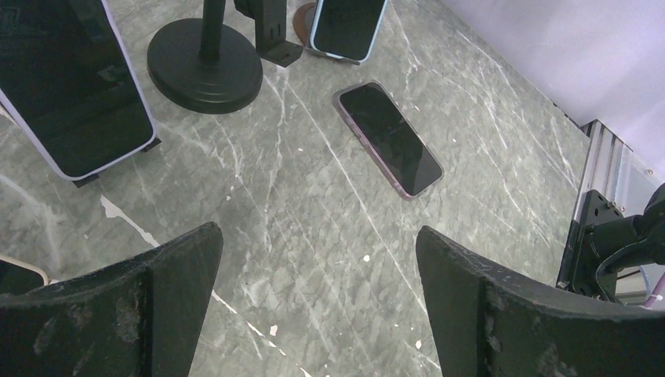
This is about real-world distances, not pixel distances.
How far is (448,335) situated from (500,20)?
667 mm

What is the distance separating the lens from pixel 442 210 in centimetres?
40.1

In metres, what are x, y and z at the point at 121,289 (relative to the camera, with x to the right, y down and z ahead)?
(-0.050, 0.023, 0.080)

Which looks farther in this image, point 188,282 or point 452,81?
point 452,81

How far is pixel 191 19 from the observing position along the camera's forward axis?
353 millimetres

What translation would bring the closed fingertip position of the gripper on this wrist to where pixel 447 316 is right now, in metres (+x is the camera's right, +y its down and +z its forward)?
(0.043, 0.023, -0.040)

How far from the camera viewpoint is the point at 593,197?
0.512 metres

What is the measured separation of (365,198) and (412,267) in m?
0.087

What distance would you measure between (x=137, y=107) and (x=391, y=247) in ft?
0.861

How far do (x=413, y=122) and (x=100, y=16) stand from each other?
0.343 m

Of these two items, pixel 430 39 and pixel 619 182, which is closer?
pixel 430 39

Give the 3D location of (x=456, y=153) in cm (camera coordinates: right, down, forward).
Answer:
(16.6, -4.9, 44.9)

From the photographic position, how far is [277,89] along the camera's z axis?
0.377 m

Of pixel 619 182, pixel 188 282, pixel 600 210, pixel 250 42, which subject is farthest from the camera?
pixel 619 182

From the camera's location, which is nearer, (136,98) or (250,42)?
(136,98)

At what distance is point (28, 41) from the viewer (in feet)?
0.610

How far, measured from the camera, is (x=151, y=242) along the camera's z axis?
0.887 ft

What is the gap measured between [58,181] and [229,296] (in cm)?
16.1

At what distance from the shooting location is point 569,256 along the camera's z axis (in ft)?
1.490

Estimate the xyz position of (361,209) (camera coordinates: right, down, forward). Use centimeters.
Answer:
(3.1, 2.0, 35.8)

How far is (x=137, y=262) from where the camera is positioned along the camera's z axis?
9.7cm

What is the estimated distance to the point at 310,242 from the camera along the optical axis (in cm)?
32.2

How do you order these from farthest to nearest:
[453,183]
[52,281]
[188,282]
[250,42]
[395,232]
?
[453,183]
[250,42]
[395,232]
[52,281]
[188,282]

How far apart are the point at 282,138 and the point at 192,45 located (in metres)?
0.128

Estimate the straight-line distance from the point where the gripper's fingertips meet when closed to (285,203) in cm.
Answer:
18.3

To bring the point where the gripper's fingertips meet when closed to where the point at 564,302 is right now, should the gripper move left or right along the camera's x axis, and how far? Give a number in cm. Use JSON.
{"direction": "right", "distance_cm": 5.3}

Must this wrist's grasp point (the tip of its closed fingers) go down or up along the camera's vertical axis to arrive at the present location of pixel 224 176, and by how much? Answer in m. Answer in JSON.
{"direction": "up", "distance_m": 0.031}
